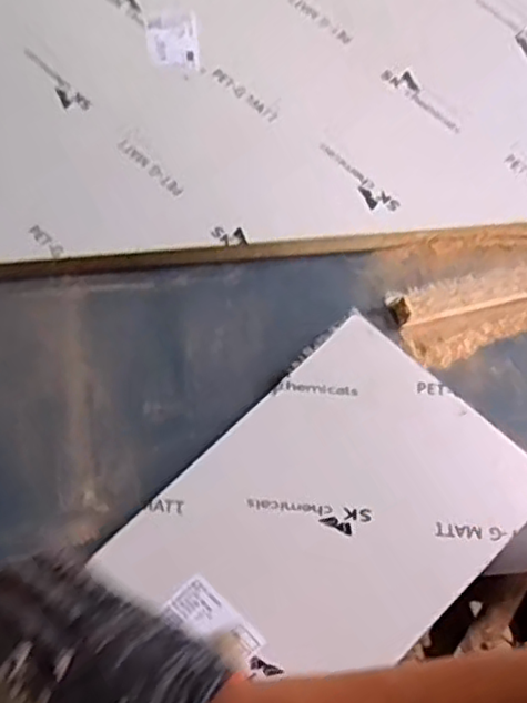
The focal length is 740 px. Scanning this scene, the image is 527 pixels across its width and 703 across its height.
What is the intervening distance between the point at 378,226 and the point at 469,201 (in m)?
0.077

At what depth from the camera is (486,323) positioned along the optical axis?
55.8 cm

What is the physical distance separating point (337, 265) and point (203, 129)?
15.2 centimetres

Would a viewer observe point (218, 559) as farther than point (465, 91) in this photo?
No

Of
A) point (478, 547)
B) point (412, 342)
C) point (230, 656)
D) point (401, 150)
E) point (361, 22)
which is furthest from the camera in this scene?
point (361, 22)

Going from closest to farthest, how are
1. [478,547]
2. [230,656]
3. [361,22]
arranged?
[230,656] < [478,547] < [361,22]

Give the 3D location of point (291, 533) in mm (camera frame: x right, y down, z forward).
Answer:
(18, 118, 459)

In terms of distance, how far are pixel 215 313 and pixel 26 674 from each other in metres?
0.288

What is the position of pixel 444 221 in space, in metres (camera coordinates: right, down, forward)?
(0.136, -0.091, 0.597)

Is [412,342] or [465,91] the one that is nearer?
[412,342]

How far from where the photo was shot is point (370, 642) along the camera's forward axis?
1.418 ft

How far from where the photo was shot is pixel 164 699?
360 mm

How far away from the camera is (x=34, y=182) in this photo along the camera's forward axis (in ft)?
1.940

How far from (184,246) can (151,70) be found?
0.168 meters

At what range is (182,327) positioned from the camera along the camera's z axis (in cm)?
55.3

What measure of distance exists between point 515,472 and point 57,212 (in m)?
0.376

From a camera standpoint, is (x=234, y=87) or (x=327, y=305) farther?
(x=234, y=87)

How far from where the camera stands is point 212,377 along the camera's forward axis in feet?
1.755

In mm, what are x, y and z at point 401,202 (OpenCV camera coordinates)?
(102, -104, 595)

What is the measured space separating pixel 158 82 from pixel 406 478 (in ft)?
1.245

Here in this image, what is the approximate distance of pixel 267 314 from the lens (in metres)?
0.563

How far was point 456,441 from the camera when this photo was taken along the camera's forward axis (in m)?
0.493

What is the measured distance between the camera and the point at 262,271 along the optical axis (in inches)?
22.78
